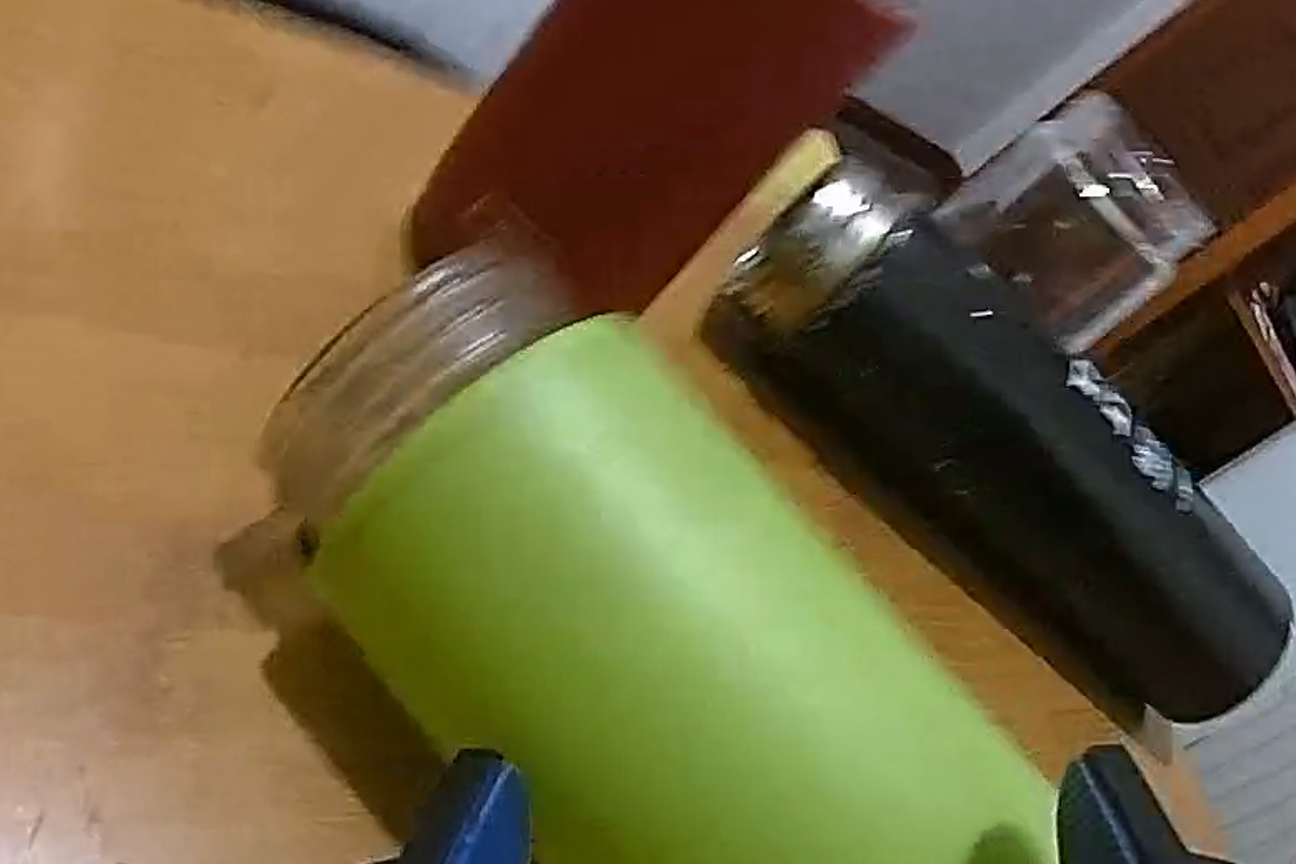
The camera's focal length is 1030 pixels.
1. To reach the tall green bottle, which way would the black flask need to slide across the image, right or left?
Left.
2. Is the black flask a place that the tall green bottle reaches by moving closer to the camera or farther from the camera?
Farther.
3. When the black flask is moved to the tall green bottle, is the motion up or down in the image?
Down.
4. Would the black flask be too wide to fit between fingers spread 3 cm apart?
Yes.
